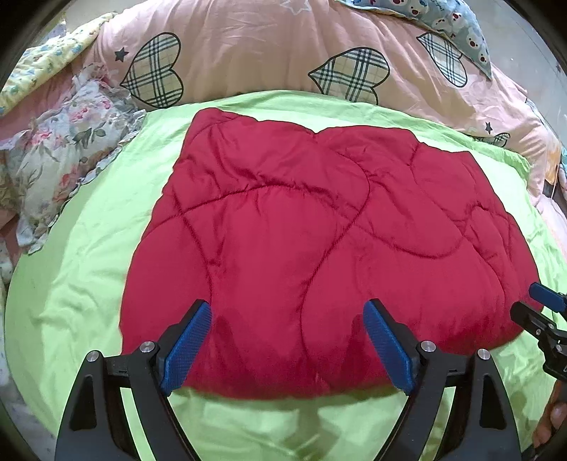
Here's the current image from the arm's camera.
Less than 20 in between the lens and the red quilted garment at x=301, y=231? Write 1 for yes and 0 for no.
1
I need to know: is pixel x=333, y=205 nearer the camera than pixel x=333, y=302 is? Write 1 for yes and 0 for no.
0
Pixel x=380, y=142 vs pixel x=161, y=293, which is nearer the lens?
pixel x=161, y=293
Depth estimate for pixel x=307, y=217, please.
~7 in
Where along the depth axis is pixel x=250, y=219, counting from the camera?
~7 in
